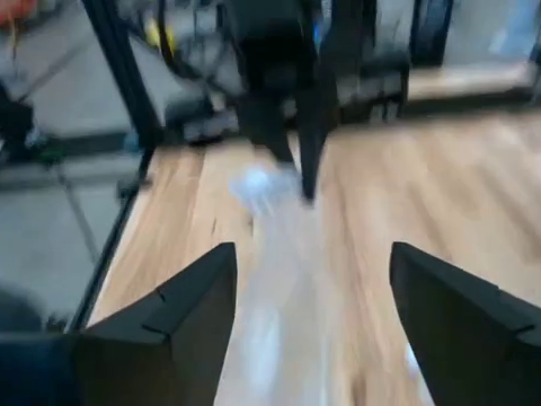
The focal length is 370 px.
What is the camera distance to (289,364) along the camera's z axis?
0.34 m

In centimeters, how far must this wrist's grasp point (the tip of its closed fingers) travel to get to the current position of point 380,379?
26.4

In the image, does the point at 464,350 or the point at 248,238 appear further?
the point at 248,238

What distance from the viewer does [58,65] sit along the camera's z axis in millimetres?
3020

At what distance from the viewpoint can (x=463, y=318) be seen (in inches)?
2.78

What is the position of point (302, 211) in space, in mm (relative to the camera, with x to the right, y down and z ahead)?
(44, 11, 496)

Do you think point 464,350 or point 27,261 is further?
point 27,261

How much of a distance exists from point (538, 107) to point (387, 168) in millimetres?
315

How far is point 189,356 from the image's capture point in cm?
6.6

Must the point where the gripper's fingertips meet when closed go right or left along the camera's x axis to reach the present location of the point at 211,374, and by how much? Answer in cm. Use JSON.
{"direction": "left", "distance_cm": 2.7}

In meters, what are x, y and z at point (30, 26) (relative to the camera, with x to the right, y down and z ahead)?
(-2.450, -1.808, 3.780)

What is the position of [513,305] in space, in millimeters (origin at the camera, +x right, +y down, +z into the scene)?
(46, 19, 67)

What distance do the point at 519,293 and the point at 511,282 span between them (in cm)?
1.4

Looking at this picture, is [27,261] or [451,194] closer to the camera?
[451,194]

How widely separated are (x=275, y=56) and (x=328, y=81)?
4.2 centimetres

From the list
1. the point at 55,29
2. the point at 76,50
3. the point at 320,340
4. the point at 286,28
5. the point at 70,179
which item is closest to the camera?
the point at 286,28

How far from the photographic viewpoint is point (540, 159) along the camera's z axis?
0.51 metres

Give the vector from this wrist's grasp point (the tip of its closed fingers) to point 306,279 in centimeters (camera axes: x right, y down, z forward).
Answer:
(2.6, 6.8, 30.3)

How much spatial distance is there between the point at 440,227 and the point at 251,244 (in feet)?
0.77

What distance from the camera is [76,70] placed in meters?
2.95

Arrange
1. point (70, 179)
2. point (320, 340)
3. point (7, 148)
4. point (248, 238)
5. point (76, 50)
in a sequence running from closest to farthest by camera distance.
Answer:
point (320, 340), point (248, 238), point (7, 148), point (70, 179), point (76, 50)

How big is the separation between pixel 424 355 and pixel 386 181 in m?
0.46

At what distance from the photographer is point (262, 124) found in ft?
0.86

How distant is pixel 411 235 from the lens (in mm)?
439

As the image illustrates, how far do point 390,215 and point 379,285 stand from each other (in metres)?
0.11

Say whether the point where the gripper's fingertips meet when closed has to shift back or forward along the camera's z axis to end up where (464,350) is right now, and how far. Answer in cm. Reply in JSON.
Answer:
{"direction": "back", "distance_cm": 3.8}

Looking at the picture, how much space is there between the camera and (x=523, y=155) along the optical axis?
0.52 metres
